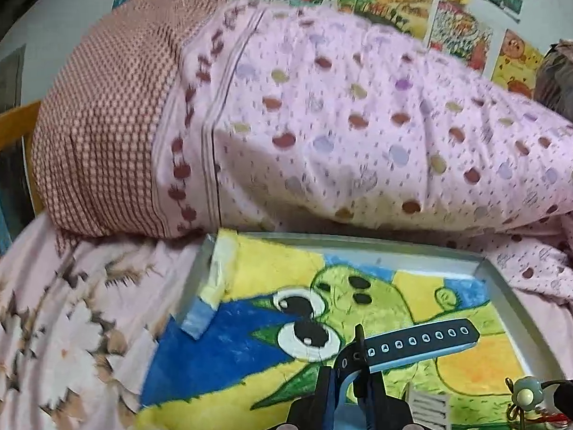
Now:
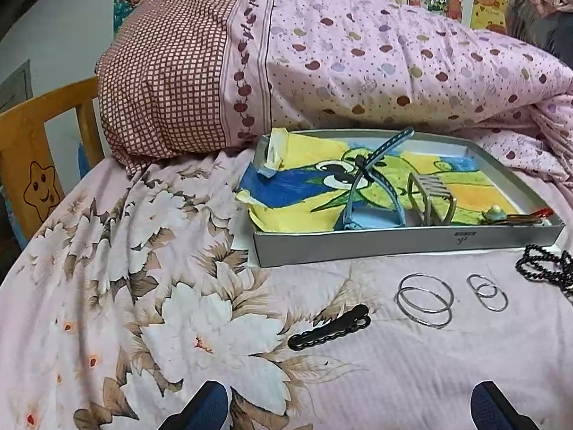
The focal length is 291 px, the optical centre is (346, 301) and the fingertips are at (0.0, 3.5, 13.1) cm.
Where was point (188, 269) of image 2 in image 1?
out of view
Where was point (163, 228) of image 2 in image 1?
[71, 391]
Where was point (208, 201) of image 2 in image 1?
[124, 354]
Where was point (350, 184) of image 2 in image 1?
[315, 347]
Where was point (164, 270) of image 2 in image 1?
out of view
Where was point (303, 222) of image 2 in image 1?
[240, 428]
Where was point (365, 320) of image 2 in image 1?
out of view
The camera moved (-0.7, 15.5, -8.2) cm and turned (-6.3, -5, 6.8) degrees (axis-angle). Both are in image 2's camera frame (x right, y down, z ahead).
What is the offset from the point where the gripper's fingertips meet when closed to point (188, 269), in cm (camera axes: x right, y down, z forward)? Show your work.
Match in image 1: out of view, so can't triangulate
Depth ≈ 21.6 cm
Right of the camera ≈ -13.2 cm
Down from the camera ≈ -2.7 cm
Offset = (right, down, depth) - fingertips = (-13.2, -2.7, 21.6) - (0.0, 3.5, 13.1) = (-13.2, -6.2, 8.5) cm
Between the fingers? no
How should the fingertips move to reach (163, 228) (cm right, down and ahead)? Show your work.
Match in image 1: (71, 391)
Lens distortion: too large to triangulate
Depth ≈ 25.5 cm
Right of the camera ≈ -19.2 cm
Down from the camera ≈ -7.6 cm
Offset = (right, down, depth) - fingertips = (-19.2, -7.6, 25.5) - (0.0, 3.5, 13.1) = (-19.2, -11.1, 12.4) cm
Between the fingers? no
